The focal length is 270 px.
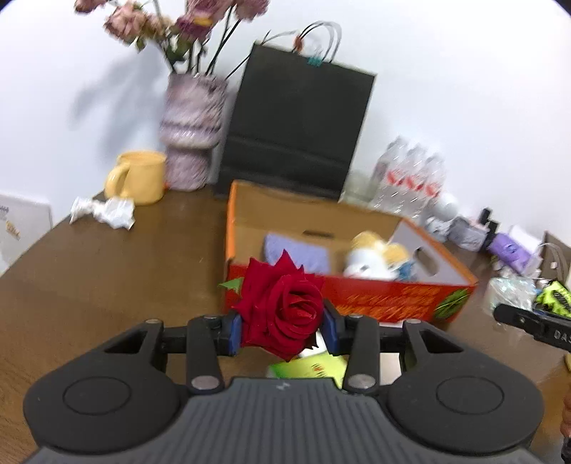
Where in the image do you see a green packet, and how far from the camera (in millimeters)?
[311,368], 194 millimeters

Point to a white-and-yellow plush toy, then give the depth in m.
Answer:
(371, 259), 0.330 m

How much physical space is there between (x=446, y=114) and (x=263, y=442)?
797 mm

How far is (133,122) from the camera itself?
536 millimetres

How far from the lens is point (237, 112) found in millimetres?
459

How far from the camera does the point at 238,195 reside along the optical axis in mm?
416

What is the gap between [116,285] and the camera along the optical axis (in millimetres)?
244

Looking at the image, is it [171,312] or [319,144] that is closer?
[171,312]

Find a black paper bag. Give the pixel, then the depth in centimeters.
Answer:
(296, 132), 48.6 centimeters

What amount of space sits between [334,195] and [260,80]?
276mm

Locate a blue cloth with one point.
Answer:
[296, 252]

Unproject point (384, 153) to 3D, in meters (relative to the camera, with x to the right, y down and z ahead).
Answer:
(0.254, -0.218, 0.617)

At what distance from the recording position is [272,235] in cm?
40.1

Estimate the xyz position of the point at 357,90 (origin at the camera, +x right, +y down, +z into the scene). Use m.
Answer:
(0.142, -0.289, 0.447)

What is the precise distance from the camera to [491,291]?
0.214 meters

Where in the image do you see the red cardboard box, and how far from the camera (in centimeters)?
(375,300), 25.9 centimeters

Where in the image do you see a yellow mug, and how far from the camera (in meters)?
(137,177), 0.394 meters

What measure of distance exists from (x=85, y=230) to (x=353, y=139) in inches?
19.55

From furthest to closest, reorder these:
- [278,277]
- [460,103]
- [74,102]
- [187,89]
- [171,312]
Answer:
[460,103] > [74,102] > [187,89] > [171,312] > [278,277]

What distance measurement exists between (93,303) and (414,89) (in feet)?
2.516

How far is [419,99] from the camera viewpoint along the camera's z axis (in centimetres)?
55.7

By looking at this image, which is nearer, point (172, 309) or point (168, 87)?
point (172, 309)

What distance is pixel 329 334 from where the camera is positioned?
110mm
